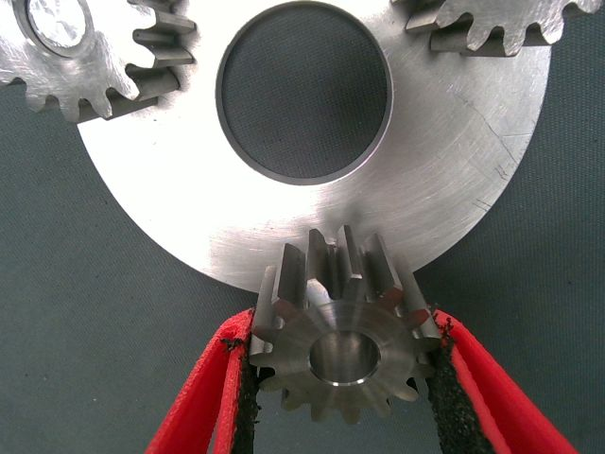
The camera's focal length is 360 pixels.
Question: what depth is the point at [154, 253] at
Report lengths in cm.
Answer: 13.2 cm

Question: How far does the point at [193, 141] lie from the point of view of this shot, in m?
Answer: 0.108 m

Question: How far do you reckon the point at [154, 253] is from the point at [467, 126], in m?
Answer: 0.113 m

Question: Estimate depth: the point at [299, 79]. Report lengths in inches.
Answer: 4.2 in

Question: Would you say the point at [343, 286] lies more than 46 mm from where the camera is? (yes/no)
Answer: yes

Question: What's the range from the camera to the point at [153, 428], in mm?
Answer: 170 mm

